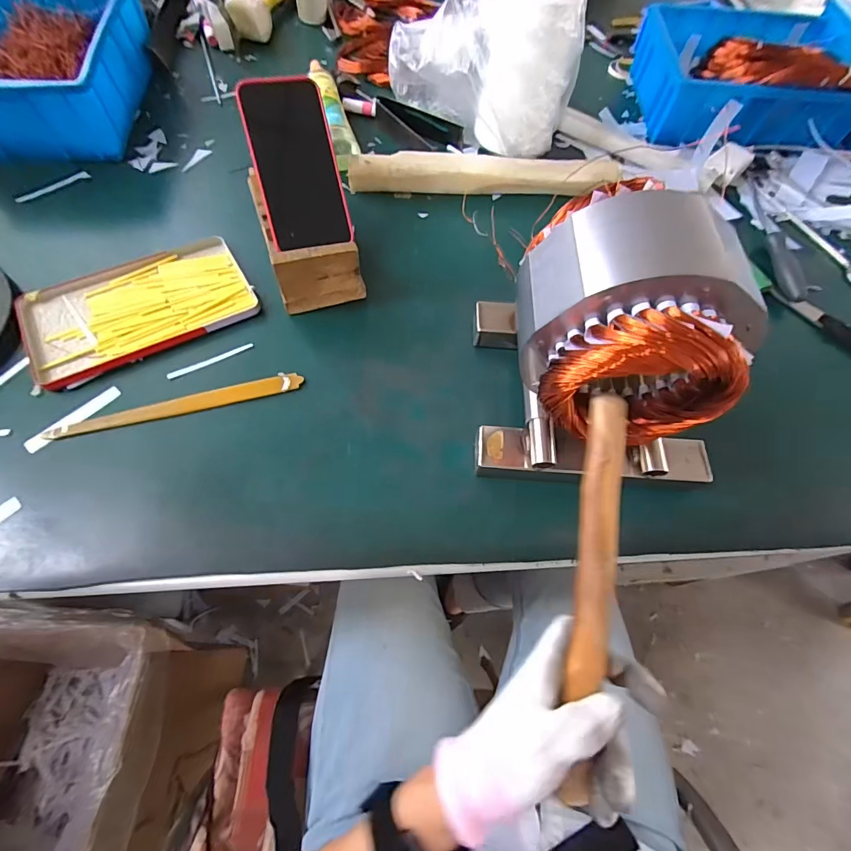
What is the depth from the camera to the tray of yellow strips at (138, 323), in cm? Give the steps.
Edges: (24, 349), (248, 281)
Actual size parallel to the image plane: about 23.5 cm
Size in pixels = sqrt((248 - 24)^2 + (349 - 281)^2) = 234 px
Focal length: about 430 px
Distance from the camera = focal length * actual size / size in pixels = 430 * 23.5 / 234 = 43.2 cm
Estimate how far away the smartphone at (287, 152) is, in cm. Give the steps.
Edges: (274, 78), (314, 248)
Actual size parallel to the image plane: about 17.5 cm
Size in pixels = sqrt((314 - 274)^2 + (248 - 78)^2) = 175 px
Distance from the camera = focal length * actual size / size in pixels = 430 * 17.5 / 175 = 43.0 cm
